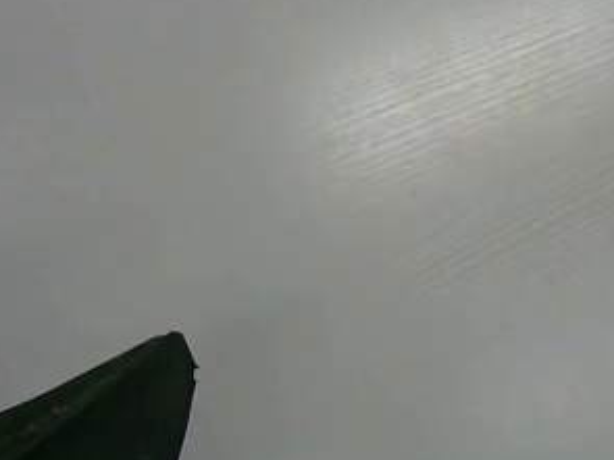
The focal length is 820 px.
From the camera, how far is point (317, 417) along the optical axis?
1.354ft

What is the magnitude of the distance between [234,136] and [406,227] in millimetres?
95

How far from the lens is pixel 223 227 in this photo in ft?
1.323

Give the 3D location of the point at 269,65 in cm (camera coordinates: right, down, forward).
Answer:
(-1.7, -7.8, 40.1)

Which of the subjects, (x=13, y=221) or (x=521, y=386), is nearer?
(x=13, y=221)

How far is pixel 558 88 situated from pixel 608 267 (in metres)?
0.100

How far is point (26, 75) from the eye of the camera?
0.392 meters

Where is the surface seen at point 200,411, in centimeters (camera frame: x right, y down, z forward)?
(-5.0, 8.8, 40.7)

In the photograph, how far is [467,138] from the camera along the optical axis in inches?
16.19

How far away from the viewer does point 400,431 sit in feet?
1.368

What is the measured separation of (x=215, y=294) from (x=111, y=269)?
0.048m

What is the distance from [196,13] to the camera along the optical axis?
39.7 centimetres

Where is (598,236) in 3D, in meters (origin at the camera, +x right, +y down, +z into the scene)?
(0.156, 0.003, 0.421)

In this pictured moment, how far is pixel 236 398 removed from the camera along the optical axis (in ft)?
1.340

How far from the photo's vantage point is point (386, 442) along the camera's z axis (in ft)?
1.367

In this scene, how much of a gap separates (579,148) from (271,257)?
0.170m

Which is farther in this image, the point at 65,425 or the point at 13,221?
the point at 13,221

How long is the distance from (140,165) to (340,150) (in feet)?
0.305

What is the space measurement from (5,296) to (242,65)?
0.151m

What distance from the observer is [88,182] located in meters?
0.397

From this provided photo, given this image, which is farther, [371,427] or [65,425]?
[371,427]

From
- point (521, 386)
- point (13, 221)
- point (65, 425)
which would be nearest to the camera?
point (65, 425)

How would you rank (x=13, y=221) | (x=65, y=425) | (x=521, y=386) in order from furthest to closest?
(x=521, y=386), (x=13, y=221), (x=65, y=425)
